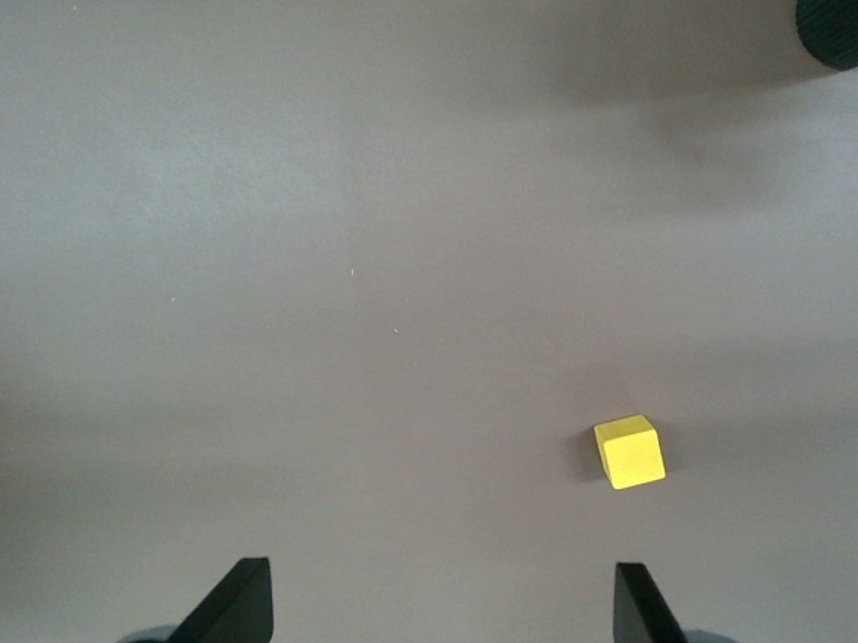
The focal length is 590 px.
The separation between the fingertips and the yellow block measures 15.5 inches.
